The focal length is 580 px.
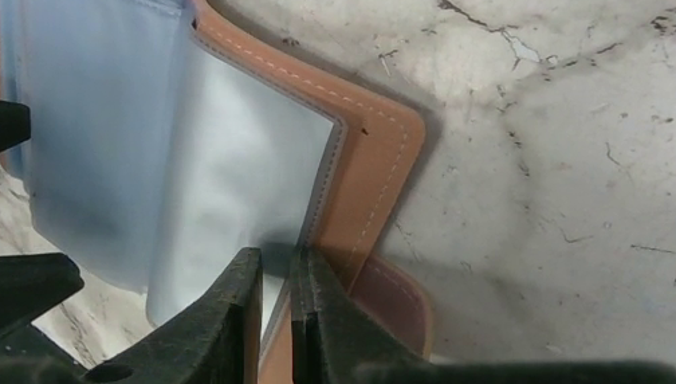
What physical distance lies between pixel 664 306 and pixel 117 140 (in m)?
0.144

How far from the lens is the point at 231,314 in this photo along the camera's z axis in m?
0.097

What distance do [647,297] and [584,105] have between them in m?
0.039

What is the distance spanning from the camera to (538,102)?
11.1 cm

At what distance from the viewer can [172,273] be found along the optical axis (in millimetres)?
181

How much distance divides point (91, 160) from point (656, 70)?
0.151 metres

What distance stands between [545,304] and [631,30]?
0.057 meters

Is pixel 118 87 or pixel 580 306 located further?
pixel 118 87

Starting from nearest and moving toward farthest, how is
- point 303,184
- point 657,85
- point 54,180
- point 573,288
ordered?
1. point 657,85
2. point 573,288
3. point 303,184
4. point 54,180

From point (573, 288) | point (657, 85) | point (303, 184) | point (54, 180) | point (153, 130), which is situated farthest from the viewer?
point (54, 180)

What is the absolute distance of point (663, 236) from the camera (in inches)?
4.24

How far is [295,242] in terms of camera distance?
0.150 m

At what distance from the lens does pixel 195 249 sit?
0.562ft

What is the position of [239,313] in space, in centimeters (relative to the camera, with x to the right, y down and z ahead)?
(-1.7, 2.1, 9.9)

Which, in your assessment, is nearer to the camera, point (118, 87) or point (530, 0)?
point (530, 0)

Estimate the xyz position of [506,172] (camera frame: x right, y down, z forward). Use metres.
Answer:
(0.034, -0.004, 0.120)

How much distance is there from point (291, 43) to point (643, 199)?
81 millimetres

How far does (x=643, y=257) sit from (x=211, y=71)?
103mm

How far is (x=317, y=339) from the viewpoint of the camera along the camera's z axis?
0.089 m

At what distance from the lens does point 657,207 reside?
0.349 ft

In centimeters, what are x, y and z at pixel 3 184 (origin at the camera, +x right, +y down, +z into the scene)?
(-14.6, -0.3, 24.4)

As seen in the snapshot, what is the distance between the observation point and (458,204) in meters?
0.128
